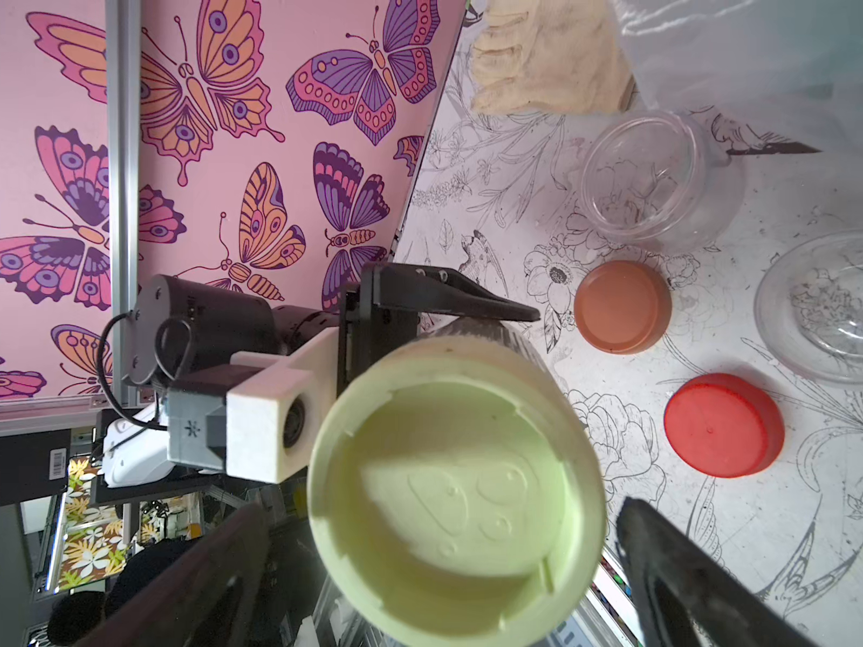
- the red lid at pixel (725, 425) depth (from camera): 0.26 m
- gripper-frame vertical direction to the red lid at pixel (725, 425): down
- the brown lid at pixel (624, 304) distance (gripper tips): 0.30 m
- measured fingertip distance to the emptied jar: 0.24 m
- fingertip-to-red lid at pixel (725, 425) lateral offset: 0.20 m to the right
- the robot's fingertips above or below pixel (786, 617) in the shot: above
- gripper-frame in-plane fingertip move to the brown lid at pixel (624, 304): 0.16 m to the right, 0.05 m down
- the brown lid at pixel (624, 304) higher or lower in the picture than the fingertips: higher
